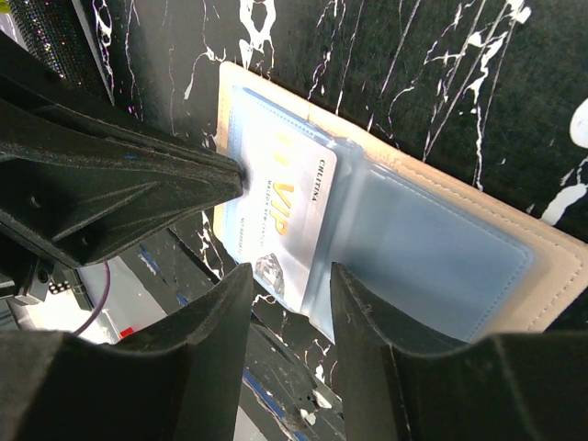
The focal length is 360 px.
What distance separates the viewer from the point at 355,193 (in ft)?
0.439

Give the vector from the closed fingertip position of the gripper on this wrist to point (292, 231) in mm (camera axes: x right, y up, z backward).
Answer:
(1, 17, -10)

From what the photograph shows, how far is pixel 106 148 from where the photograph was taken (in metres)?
0.131

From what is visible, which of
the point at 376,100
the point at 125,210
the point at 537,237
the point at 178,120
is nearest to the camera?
the point at 537,237

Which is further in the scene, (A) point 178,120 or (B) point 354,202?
(A) point 178,120

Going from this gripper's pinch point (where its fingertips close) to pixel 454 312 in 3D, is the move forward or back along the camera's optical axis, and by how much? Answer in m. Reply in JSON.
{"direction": "back", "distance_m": 0.029}

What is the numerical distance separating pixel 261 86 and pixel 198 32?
0.051 metres

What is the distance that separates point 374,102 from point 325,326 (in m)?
0.108

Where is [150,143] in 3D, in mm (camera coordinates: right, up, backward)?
(-58, 32, -144)

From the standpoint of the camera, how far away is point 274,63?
0.146 metres

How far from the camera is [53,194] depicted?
14.3 centimetres

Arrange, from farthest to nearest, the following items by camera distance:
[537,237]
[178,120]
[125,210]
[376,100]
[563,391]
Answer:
[178,120], [125,210], [376,100], [537,237], [563,391]

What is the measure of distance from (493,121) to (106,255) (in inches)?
6.28

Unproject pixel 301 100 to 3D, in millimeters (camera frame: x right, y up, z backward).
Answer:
(3, 48, -141)

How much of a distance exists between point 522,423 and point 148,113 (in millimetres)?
262

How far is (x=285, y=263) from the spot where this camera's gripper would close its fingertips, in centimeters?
2.3

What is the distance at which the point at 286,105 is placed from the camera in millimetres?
147

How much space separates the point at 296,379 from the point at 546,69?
0.714ft

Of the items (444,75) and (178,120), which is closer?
(444,75)

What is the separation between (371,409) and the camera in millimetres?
69

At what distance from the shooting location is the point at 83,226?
0.482 ft

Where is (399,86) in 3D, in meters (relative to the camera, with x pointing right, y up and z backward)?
(0.033, 0.043, -0.112)

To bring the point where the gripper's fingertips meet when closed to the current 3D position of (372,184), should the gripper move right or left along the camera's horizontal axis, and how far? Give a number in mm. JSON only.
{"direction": "right", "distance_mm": 29}

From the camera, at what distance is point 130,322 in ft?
1.793

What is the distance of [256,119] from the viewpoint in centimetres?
15.6

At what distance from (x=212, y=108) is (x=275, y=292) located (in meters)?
0.102

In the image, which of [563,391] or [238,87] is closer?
[563,391]
